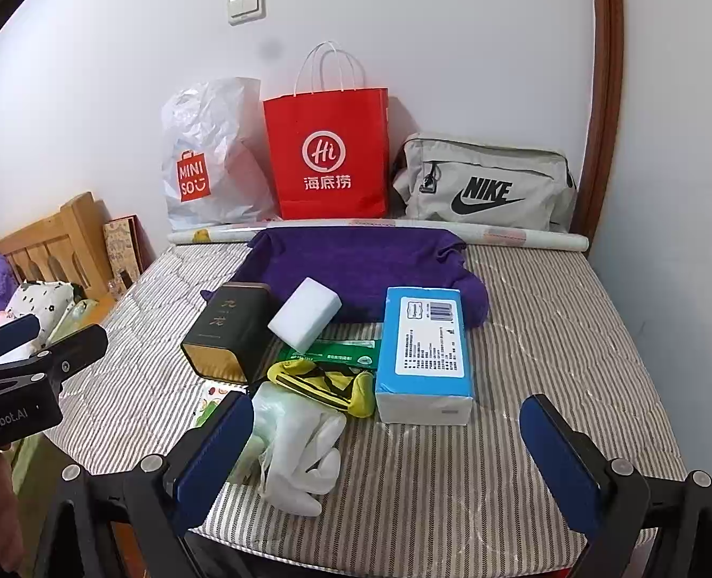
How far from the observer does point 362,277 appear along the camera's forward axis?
510 millimetres

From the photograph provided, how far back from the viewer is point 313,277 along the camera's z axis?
522 millimetres

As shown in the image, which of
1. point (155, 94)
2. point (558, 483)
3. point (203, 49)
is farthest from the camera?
point (155, 94)

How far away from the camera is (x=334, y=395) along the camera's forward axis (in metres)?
0.30

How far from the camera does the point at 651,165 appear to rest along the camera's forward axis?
0.40 m

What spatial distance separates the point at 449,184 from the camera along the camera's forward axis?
574mm

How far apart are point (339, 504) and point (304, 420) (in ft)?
0.28

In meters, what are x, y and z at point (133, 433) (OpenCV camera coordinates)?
(-0.278, 0.170, 0.307)

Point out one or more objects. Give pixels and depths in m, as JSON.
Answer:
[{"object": "striped mattress", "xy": [567, 356], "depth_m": 0.355}, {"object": "grey pouch", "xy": [487, 185], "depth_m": 0.554}, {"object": "yellow-and-black sock", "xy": [322, 382], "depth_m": 0.316}, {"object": "white plastic bag", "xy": [204, 164], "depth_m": 0.575}, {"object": "green wipes packet", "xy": [335, 353], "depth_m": 0.388}, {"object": "dark tin", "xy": [228, 331], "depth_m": 0.349}]

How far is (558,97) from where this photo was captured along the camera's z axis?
0.55 metres

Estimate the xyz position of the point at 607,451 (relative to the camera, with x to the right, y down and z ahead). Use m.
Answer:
(0.264, 0.173, 0.241)

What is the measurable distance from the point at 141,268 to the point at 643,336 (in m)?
1.35

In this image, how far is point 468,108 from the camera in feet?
1.99

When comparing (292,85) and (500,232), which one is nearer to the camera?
(500,232)

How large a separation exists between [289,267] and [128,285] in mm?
604

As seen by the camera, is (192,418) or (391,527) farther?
(192,418)

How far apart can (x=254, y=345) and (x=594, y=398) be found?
0.41 metres

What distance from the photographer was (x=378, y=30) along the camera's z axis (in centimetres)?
52.8
